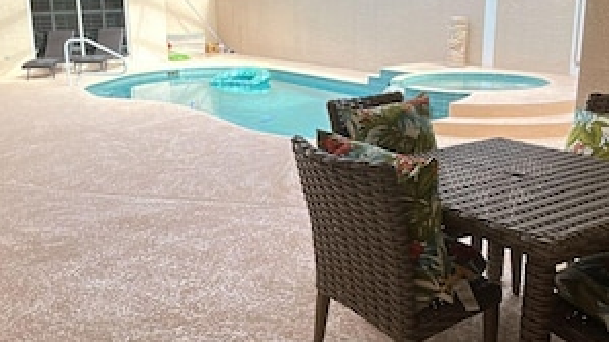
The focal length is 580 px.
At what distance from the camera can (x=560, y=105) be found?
5470 millimetres

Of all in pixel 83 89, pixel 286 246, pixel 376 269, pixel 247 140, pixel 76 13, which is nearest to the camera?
pixel 376 269

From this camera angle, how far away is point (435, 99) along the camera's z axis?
6.78 metres

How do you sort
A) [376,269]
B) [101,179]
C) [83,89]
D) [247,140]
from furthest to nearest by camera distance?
[83,89] > [247,140] > [101,179] > [376,269]

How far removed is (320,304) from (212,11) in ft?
38.5

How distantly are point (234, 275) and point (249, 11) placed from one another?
1011cm

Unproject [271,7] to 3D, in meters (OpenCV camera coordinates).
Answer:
(-0.69, -3.30, 11.31)

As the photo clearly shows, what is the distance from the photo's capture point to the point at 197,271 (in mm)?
2646

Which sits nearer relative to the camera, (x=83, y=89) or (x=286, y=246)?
(x=286, y=246)

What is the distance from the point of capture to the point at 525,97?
18.5 feet

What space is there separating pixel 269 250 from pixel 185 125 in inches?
111

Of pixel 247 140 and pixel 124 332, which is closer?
pixel 124 332

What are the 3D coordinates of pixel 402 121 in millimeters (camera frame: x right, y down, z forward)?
(373, -200, 2326)

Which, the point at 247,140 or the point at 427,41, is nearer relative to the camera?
the point at 247,140

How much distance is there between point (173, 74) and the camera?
33.4 ft

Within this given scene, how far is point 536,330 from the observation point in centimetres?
172

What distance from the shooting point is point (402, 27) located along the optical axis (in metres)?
8.90

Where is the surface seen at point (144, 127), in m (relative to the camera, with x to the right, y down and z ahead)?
(-1.54, -0.41, 5.32)

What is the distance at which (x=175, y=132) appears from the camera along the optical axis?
516 centimetres

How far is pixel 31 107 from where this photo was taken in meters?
6.40

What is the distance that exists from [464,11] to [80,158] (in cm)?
583

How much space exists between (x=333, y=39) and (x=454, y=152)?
8104 millimetres

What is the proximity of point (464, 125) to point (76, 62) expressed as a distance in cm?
679
